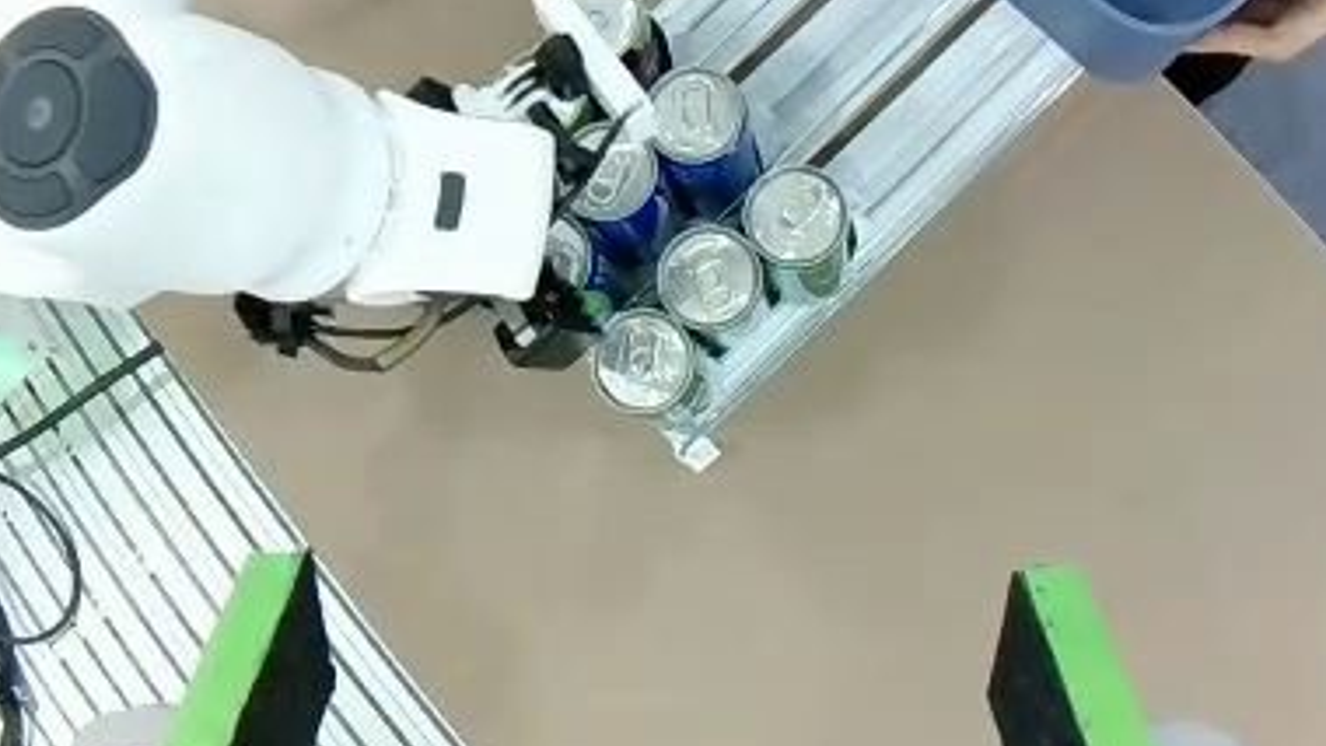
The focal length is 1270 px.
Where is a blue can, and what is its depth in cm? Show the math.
Location: (624, 204)
Edges: (575, 196), (666, 196)
Size in pixels = 666 - 575 = 91 px
Real size ≈ 4.6 cm
Depth = focal length × real size / size in pixels = 1270 × 4.6 / 91 = 64.2 cm
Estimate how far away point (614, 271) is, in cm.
66.4
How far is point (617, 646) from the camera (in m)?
0.730
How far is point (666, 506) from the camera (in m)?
0.741
